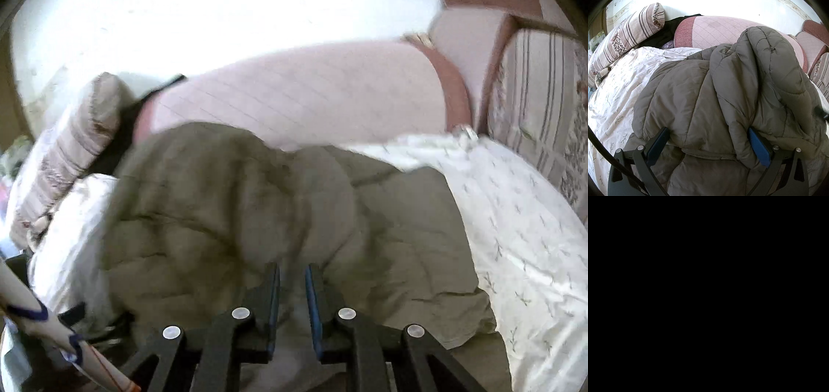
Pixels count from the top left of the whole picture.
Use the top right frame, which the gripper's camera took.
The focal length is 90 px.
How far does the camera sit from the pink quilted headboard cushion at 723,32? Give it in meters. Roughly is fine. 0.31m
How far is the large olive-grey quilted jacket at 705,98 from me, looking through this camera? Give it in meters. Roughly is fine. 0.11m
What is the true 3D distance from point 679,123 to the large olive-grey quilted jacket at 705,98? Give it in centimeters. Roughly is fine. 4cm
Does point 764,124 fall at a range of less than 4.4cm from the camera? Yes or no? no
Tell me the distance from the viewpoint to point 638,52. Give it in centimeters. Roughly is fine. 35cm
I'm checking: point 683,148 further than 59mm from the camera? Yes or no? yes
